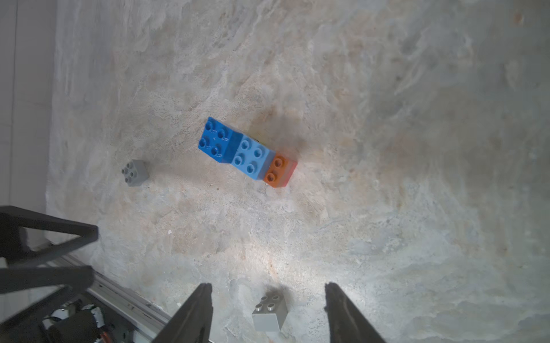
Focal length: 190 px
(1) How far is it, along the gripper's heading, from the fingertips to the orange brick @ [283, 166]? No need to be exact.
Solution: That'd be 13 cm.
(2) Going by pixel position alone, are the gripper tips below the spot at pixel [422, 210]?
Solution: Yes.
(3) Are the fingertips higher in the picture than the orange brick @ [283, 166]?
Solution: No.
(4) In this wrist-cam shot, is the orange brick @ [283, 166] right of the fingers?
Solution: yes
